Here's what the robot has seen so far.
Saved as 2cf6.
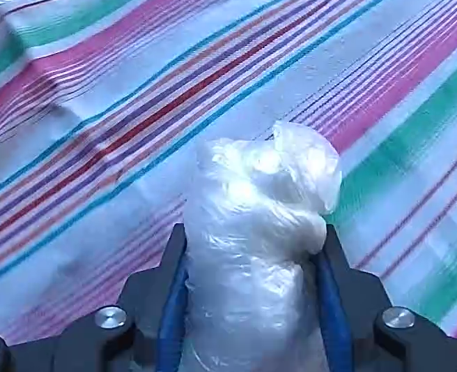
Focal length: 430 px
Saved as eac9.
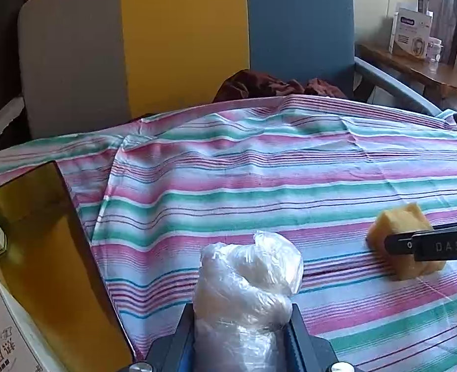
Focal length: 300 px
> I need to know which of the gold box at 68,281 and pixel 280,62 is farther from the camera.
pixel 280,62
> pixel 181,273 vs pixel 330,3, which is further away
pixel 330,3
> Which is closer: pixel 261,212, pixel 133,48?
pixel 261,212
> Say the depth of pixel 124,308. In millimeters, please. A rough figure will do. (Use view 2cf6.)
86 millimetres
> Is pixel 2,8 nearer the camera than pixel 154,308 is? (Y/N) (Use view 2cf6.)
N
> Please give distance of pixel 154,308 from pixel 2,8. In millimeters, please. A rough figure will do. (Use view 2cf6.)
160 millimetres
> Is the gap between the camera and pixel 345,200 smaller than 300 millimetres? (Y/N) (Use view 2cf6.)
Y
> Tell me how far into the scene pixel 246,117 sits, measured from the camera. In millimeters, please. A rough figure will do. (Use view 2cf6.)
153 millimetres
